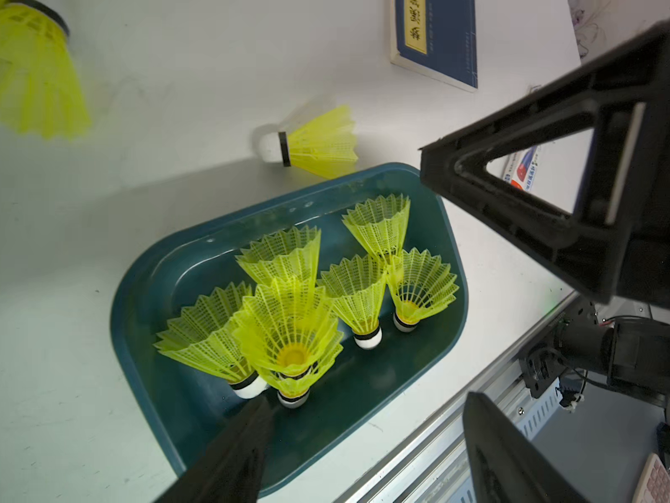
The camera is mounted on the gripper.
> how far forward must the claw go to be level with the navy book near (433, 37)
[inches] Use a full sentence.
In the pointing direction, the distance still to close between the jaws and the navy book near (433, 37) is 13.1in.
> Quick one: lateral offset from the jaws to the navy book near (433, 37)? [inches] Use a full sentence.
The horizontal offset in the image from the tool tip to the navy book near (433, 37) is 2.8in right.
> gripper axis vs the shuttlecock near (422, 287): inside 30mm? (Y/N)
N.
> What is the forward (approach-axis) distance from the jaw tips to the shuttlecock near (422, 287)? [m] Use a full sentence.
Along the tool axis, the shuttlecock near (422, 287) sits beyond the tool tip by 0.146m.
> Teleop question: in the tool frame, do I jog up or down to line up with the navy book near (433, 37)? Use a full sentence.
For pointing at the navy book near (433, 37), the required vertical shift in the tool frame is up.
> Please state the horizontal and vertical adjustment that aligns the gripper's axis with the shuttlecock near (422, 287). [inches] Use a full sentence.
The alignment correction needed for the shuttlecock near (422, 287) in gripper coordinates is 1.8in right and 2.1in down.
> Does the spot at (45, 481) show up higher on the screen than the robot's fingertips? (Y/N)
N.
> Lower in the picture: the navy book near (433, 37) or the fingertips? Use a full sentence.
In the picture, the fingertips appear lower than the navy book near (433, 37).
